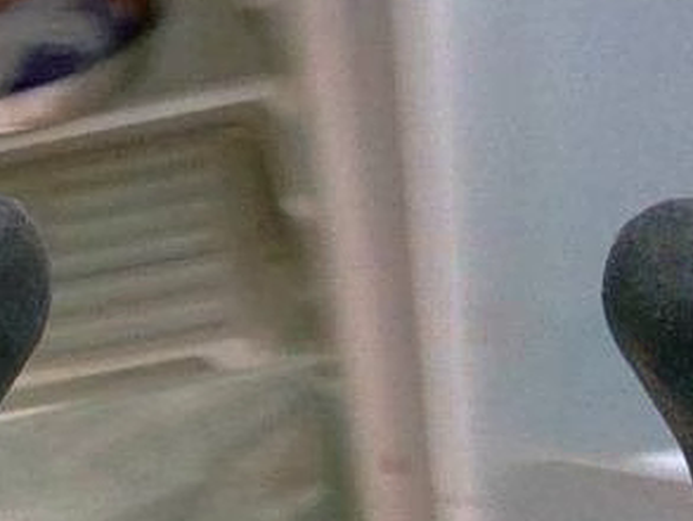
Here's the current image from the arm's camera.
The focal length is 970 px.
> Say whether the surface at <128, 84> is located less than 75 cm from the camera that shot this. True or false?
true
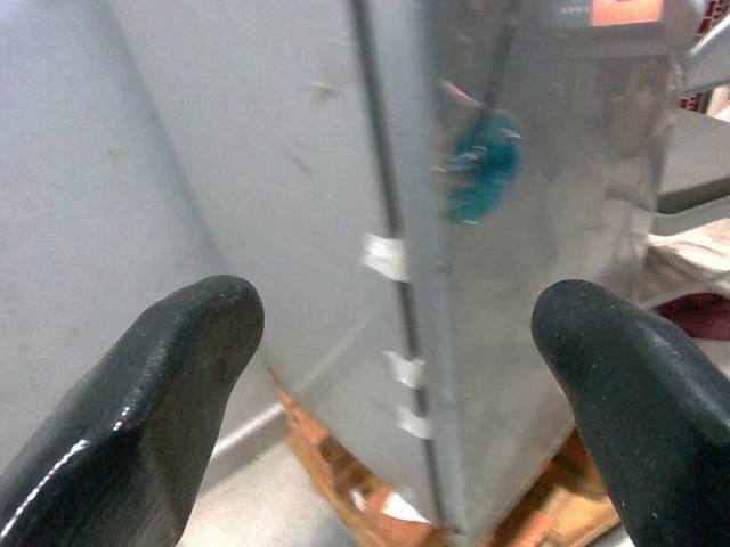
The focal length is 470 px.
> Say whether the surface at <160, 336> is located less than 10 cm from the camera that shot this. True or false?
true
